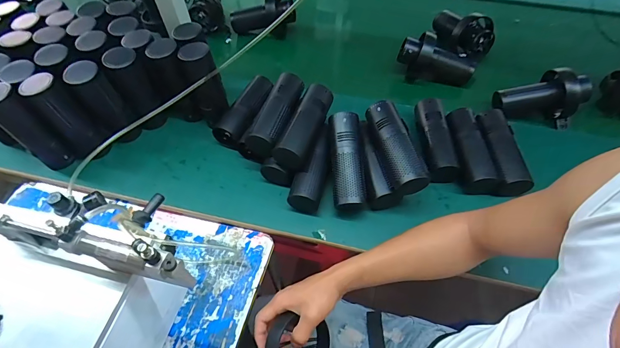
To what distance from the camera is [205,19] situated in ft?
2.75

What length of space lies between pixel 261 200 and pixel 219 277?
14.4cm

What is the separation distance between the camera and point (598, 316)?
245mm

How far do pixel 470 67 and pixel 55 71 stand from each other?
79.3cm

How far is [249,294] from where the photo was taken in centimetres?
52.0

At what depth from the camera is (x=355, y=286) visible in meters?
0.47

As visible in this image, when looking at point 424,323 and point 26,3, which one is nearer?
point 424,323

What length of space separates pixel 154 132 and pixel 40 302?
1.290 feet

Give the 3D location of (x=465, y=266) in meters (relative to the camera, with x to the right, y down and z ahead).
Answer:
(0.219, 0.131, 0.476)

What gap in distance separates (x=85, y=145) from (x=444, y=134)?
0.66m

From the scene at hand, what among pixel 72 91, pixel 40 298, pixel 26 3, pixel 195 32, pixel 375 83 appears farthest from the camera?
pixel 26 3

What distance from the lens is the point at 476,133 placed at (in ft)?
2.03

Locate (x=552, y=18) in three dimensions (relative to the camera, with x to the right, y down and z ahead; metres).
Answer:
(0.671, -0.430, 0.930)

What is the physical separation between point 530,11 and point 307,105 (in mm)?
818

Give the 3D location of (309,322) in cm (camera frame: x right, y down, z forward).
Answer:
(0.0, 19.4, 44.1)

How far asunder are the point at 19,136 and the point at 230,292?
0.44m

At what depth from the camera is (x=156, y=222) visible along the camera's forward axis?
59.7 cm

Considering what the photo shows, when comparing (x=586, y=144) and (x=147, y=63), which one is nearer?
(x=147, y=63)

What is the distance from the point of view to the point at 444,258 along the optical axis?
0.47 m

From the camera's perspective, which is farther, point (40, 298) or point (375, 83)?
point (375, 83)

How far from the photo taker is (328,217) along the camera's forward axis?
0.57 metres

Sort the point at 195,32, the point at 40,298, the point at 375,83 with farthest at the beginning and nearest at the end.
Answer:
1. the point at 375,83
2. the point at 195,32
3. the point at 40,298

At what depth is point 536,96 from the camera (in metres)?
0.67
